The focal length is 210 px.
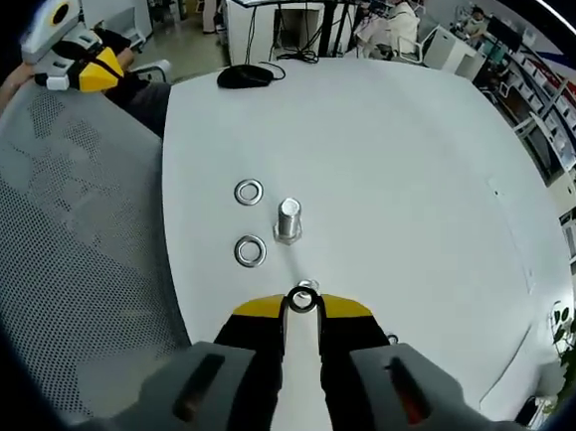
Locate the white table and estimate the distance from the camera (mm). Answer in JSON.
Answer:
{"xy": [390, 147], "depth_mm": 301}

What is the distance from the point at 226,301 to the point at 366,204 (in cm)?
20.4

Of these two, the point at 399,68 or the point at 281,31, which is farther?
the point at 281,31

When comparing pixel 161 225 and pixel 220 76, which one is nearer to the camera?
pixel 161 225

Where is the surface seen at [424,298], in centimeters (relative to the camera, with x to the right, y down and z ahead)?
(16.9, 10.7, 20.9)

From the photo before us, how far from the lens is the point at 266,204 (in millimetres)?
251

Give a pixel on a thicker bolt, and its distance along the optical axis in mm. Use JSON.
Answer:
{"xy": [288, 221], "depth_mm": 186}

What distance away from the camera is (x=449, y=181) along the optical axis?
28.3 centimetres

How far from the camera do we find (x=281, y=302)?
0.331 ft

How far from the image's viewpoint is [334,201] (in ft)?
0.843

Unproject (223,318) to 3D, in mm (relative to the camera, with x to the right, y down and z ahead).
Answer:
(-69, 110, 197)

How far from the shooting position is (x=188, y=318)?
193 millimetres

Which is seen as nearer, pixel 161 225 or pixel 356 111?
pixel 161 225

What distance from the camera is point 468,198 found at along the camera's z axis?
27.2cm

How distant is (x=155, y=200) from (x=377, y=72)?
566mm

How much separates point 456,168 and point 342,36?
2.103 meters

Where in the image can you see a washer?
(301,300)

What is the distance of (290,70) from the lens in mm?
384

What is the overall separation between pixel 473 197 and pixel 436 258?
0.566ft

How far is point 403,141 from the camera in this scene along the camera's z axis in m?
0.310
